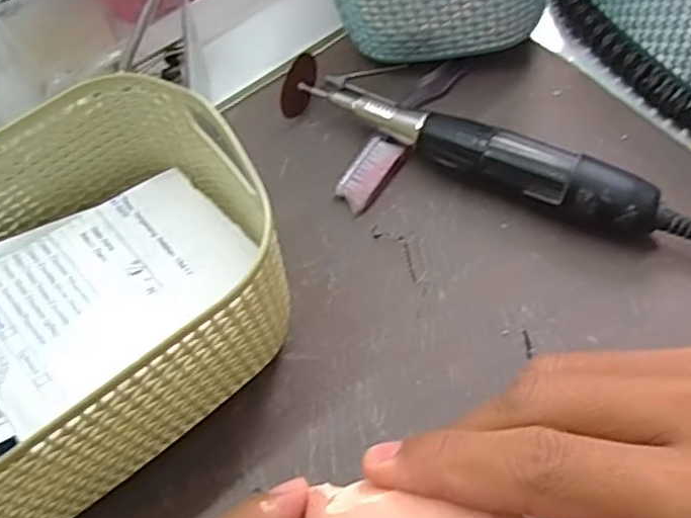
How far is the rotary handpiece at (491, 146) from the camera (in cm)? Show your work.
Endpoints: (284, 81), (657, 216)
Actual size ≈ 18.4 cm
Size in the image = √((657 - 284)² + (216 - 81)²) = 397 px
Focal length ≈ 660 px
Depth = focal length × actual size / size in the image = 660 × 18.4 / 397 = 30.6 cm
